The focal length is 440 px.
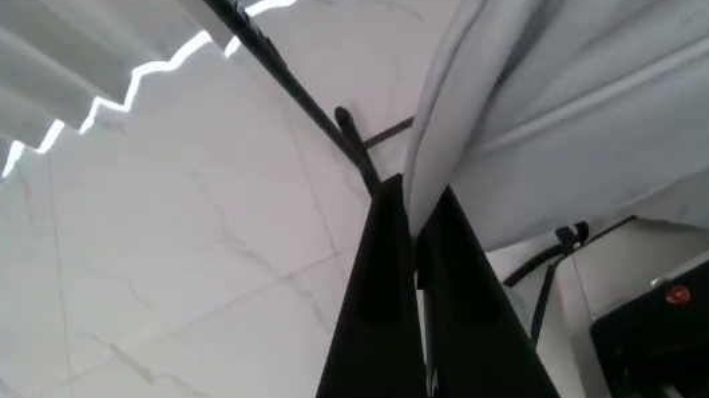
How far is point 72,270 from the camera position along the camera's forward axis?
1250mm

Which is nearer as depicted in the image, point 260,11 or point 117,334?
point 117,334

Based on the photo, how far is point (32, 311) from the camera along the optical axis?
1247 millimetres

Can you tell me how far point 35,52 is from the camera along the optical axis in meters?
1.162

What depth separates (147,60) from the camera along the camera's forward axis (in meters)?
1.365

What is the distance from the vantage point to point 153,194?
125.3cm

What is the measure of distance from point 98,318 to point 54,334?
0.147 meters

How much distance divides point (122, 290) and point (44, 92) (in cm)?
61.7

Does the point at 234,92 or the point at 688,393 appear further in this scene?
the point at 234,92

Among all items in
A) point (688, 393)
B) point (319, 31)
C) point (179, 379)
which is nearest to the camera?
point (688, 393)

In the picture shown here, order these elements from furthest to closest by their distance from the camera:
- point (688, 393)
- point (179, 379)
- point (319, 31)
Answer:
point (319, 31) → point (179, 379) → point (688, 393)

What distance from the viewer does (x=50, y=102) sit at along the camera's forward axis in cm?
129.7

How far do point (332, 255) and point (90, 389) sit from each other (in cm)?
70.9

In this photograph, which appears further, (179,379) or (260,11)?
(260,11)

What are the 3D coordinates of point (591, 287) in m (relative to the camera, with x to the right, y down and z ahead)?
(0.353, 0.132, 0.628)

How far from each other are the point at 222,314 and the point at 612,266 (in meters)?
0.851

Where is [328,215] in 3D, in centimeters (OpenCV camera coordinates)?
(-6.2, 4.1, 107.0)

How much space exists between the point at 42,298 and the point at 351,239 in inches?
36.28

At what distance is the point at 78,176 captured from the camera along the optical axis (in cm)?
135.3

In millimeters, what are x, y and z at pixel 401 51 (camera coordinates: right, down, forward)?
(128, -394, 1155)

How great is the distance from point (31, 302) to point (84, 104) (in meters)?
0.600

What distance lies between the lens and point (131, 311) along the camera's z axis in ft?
3.762

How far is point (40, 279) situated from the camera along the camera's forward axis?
50.12 inches
